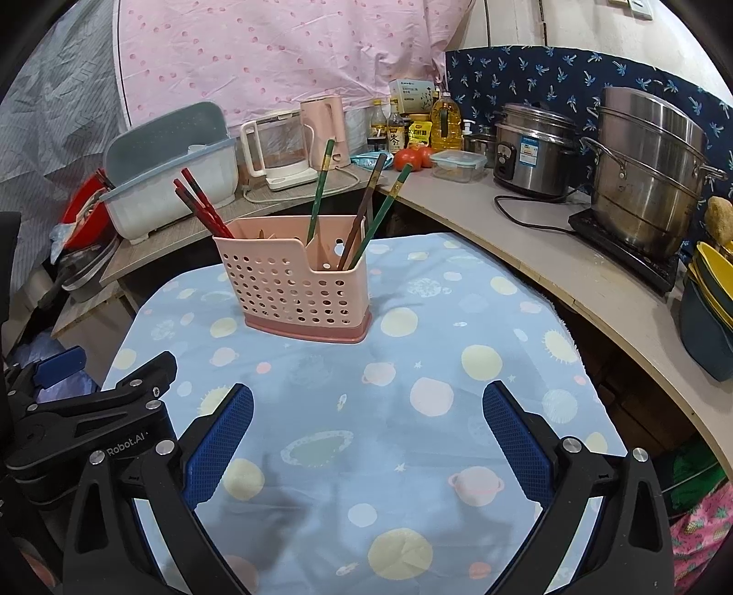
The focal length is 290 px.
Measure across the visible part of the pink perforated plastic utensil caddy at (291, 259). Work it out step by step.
True span ≈ 15.9 cm
Edge pixels: (291, 216), (293, 338)
Span in the image = √((293 - 291)² + (338 - 216)²) = 122 px
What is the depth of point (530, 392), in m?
0.276
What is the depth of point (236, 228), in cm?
34.8
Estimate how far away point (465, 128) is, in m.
0.931
